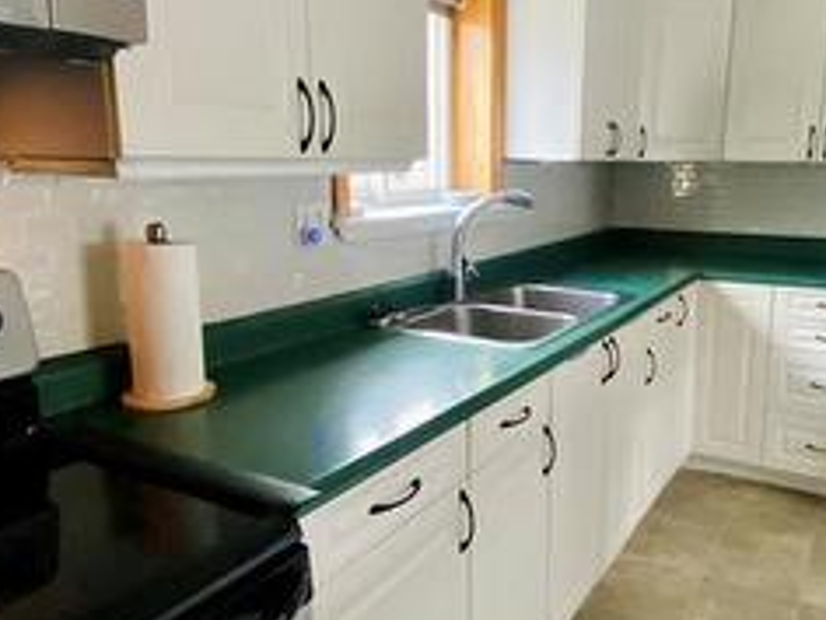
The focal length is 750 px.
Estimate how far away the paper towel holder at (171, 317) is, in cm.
135.9
